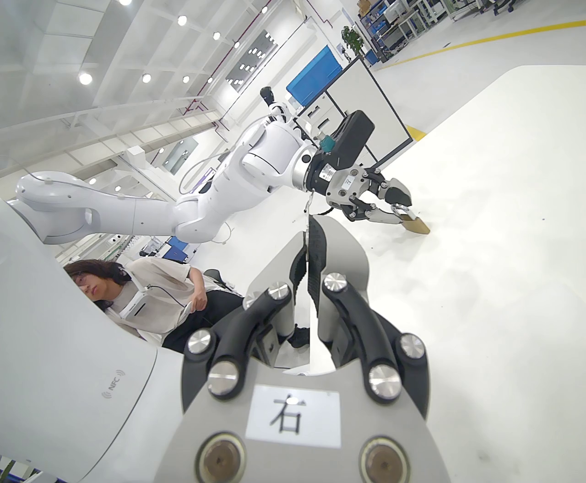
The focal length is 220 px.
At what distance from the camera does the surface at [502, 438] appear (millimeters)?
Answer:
138 millimeters.
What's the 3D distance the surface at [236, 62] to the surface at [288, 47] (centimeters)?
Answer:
131 centimeters.
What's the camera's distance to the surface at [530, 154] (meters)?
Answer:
0.27 meters.
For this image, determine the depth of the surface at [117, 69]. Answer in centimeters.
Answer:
330 centimeters.
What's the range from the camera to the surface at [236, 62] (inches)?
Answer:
206 inches.
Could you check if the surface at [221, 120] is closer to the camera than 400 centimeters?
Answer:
No.
